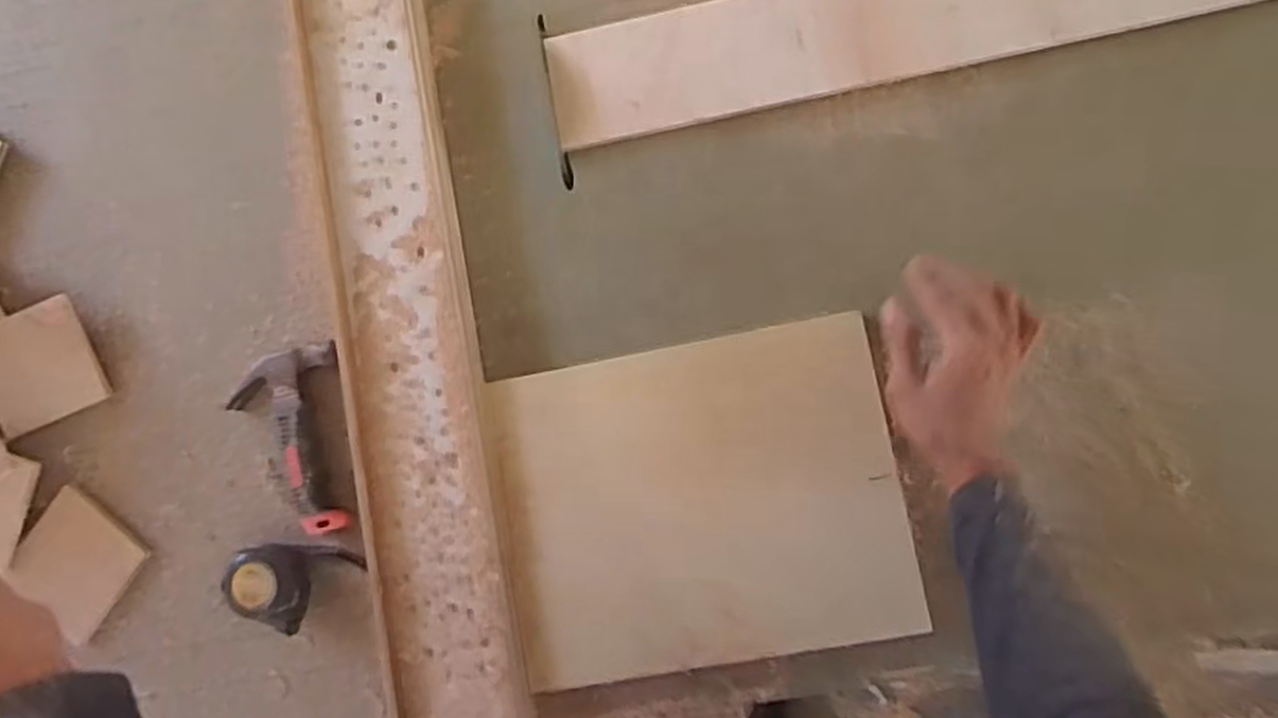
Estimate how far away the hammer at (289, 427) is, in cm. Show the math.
Edges: (292, 347), (308, 534)
Real size parallel to the image plane ≈ 16.1 cm
Apparent size = √((308 − 292)² + (534 − 347)²) = 188 px
Focal length ≈ 800 px
Depth = focal length × real size / apparent size = 800 × 16.1 / 188 = 68.5 cm
